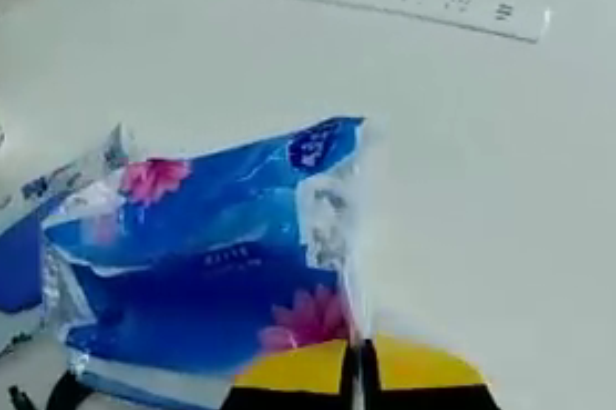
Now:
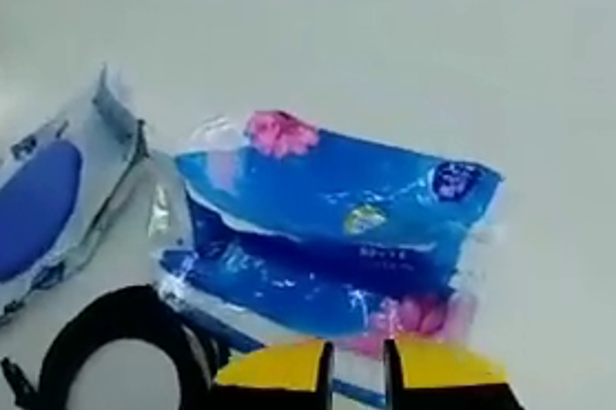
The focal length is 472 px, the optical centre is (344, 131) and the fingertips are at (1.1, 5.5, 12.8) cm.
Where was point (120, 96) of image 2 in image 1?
[132, 153]
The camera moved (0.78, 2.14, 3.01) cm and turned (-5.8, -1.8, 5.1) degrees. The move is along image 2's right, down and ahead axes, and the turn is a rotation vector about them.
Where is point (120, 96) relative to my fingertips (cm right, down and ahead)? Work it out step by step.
Same point in image 1: (132, 153)
Lens distortion: too large to triangulate
Depth by eye ≈ 24.7 cm
Right of the camera ≈ -12.8 cm
Down from the camera ≈ -2.0 cm
From the fingertips = (right, down, depth) − fingertips = (-12.8, -2.0, 24.7) − (1.1, 5.5, 12.8) = (-13.9, -7.5, 11.9) cm
Would closing now pinch that exact spot? no
